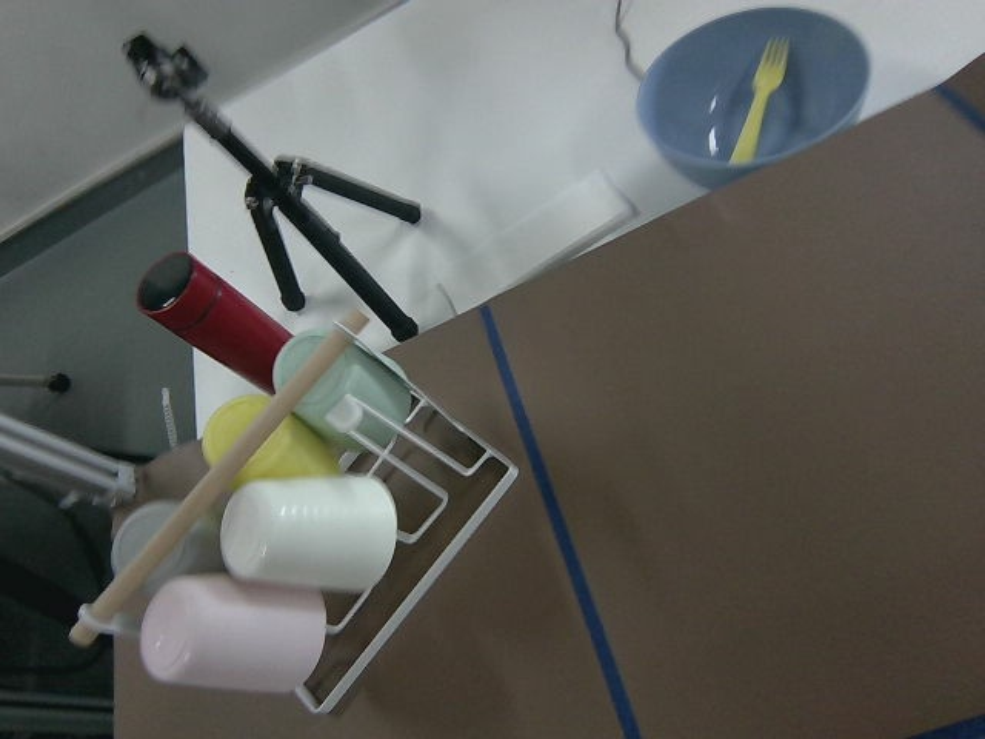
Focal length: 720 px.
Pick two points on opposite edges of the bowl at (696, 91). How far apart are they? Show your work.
True size ≈ 18.8 cm
Edge pixels: (649, 133), (858, 40)
Size in pixels = sqrt((858 - 649)^2 + (133 - 40)^2) = 229 px
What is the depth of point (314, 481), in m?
0.430
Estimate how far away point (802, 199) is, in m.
0.541
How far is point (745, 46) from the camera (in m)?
0.676
